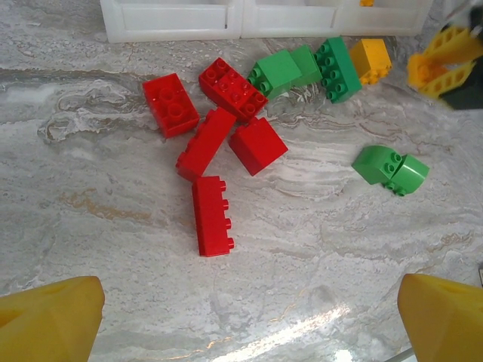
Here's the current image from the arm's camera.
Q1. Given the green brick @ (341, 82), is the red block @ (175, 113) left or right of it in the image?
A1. Left.

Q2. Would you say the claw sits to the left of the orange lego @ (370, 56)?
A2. Yes.

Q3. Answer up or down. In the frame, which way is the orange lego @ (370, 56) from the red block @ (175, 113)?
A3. Up.

